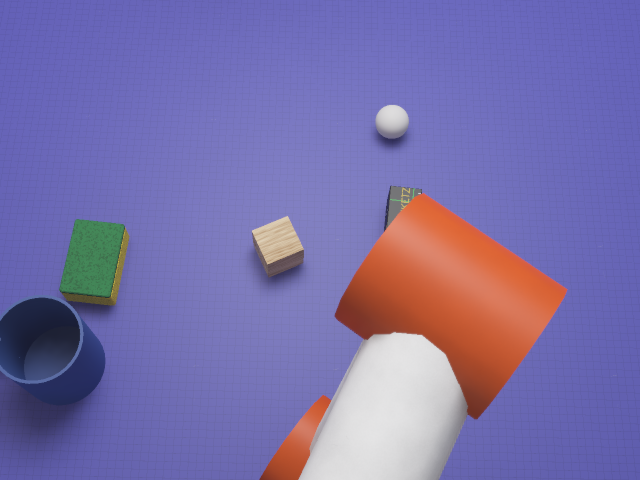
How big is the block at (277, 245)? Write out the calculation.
True size ≈ 5.5 cm
Endpoints: (269, 224), (287, 268)
Size in pixels = √((287 − 269)² + (268 − 224)²) = 48 px
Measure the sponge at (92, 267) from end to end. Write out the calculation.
True size ≈ 9.0 cm
Endpoints: (86, 302), (102, 222)
Size in pixels = √((102 − 86)² + (302 − 222)²) = 82 px
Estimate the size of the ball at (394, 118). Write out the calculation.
True size ≈ 3.8 cm
Endpoints: (380, 133), (403, 110)
Size in pixels = √((403 − 380)² + (133 − 110)²) = 33 px
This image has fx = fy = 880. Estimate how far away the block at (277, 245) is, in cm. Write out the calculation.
Distance from the camera = focal length × true size ÷ size in pixels = 880 × 5.5 ÷ 48 = 100.8 cm
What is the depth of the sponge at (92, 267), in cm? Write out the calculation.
Distance from the camera = focal length × true size ÷ size in pixels = 880 × 9.0 ÷ 82 = 96.6 cm
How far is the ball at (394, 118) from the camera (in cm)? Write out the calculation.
Distance from the camera = focal length × true size ÷ size in pixels = 880 × 3.8 ÷ 33 = 101.3 cm
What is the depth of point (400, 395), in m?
0.507
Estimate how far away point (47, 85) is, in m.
1.075
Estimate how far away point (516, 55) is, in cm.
110.7
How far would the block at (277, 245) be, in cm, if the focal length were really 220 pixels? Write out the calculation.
Distance from the camera = focal length × true size ÷ size in pixels = 220 × 5.5 ÷ 48 = 25.2 cm
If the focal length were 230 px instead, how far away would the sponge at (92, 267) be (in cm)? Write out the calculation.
Distance from the camera = focal length × true size ÷ size in pixels = 230 × 9.0 ÷ 82 = 25.2 cm
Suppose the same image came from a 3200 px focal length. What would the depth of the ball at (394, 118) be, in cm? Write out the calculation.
Distance from the camera = focal length × true size ÷ size in pixels = 3200 × 3.8 ÷ 33 = 368.5 cm
